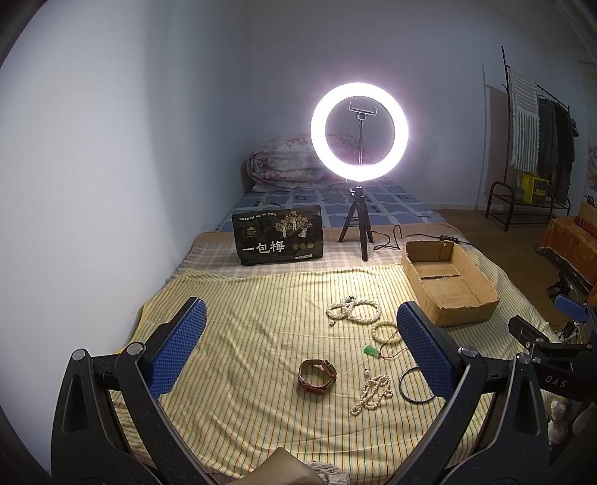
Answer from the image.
> Length of the black snack bag near 278,234? (Unit: cm) Reply in plain English.
Best guess, 23.3cm.
> distance the black snack bag near 278,234 and the brown-strap watch near 318,389
(Unit: cm) Reply in plain English.
About 40.6cm.
> Width of the black snack bag near 278,234 greater than 7.2cm? (Y/N)
Y.
> what is distance of the brown-strap watch to the camera
(Unit: cm) Reply in plain English.
28.0cm or so.
